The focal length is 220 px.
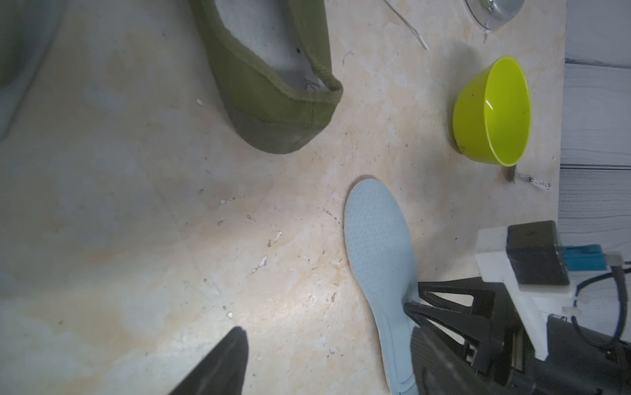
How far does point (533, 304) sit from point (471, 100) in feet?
0.628

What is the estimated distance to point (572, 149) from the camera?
491mm

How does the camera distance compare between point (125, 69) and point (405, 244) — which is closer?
point (125, 69)

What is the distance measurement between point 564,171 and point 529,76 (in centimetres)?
25.6

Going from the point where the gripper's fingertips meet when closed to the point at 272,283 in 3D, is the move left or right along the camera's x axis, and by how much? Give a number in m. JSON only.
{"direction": "left", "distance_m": 0.039}

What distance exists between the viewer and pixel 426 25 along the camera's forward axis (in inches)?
9.88

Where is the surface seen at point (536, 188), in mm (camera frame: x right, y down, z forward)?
(410, -33, 419)

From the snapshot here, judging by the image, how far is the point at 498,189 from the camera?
0.351m

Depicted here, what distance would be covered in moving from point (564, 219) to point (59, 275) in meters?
0.800

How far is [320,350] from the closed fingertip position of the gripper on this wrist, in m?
0.129

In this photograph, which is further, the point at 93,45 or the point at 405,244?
the point at 405,244

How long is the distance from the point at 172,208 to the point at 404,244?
22.0cm

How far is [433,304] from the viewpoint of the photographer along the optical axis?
24.4 centimetres

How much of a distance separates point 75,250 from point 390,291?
0.247 m

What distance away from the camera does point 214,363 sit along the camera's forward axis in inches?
2.76

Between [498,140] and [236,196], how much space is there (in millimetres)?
320

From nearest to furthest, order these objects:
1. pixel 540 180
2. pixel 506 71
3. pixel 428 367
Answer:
pixel 428 367 → pixel 506 71 → pixel 540 180

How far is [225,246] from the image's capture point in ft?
0.522

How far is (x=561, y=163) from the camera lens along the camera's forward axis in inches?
19.33

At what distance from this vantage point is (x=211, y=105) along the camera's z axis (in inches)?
5.93

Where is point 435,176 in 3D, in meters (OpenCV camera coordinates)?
(0.142, -0.034, 0.271)

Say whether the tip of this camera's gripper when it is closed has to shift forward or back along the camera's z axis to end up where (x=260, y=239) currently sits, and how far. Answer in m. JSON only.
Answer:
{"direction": "forward", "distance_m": 0.075}

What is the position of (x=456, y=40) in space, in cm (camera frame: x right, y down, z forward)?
(17.2, -19.6, 27.9)

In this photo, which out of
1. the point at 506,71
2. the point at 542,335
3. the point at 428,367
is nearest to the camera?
the point at 428,367

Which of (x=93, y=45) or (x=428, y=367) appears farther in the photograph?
(x=93, y=45)

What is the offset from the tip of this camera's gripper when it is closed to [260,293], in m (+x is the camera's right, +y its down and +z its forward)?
(-0.048, 0.013, 0.077)

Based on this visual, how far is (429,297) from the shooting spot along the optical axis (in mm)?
244
